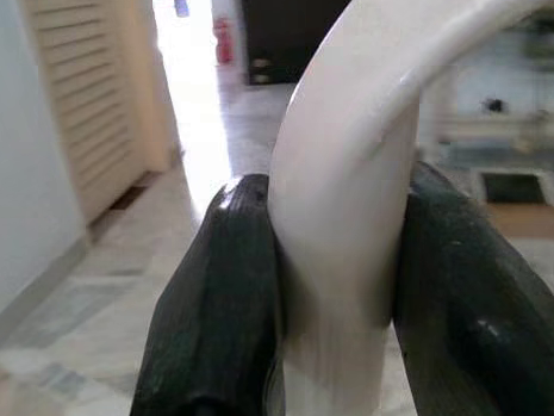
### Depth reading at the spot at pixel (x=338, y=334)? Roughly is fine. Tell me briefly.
I'd say 8cm.

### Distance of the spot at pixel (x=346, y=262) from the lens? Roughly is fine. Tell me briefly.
It's roughly 7cm from the lens.

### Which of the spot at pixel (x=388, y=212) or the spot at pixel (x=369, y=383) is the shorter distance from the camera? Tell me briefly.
Looks like the spot at pixel (x=388, y=212).

